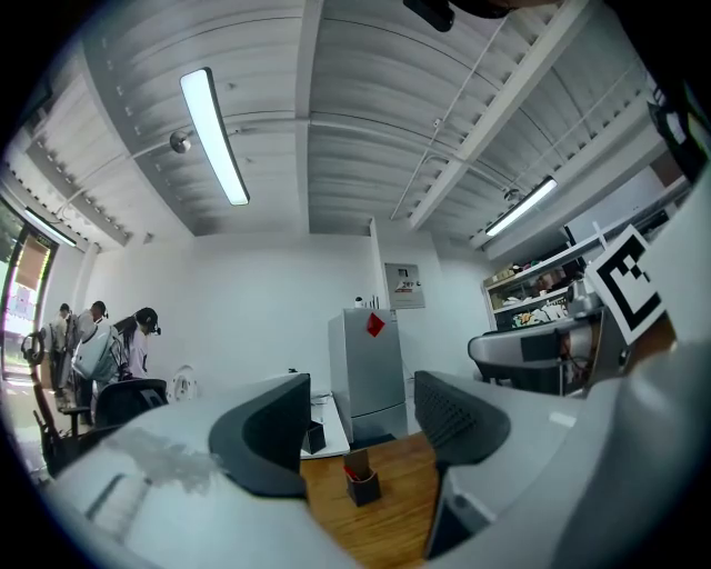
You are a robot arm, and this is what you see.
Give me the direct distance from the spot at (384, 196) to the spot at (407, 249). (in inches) 28.1
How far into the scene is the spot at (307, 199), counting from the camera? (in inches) 60.9
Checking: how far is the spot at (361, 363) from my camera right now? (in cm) 117.4
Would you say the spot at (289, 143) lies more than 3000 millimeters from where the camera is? no
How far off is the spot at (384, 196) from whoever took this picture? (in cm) 182.2
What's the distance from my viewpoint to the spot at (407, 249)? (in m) 2.065
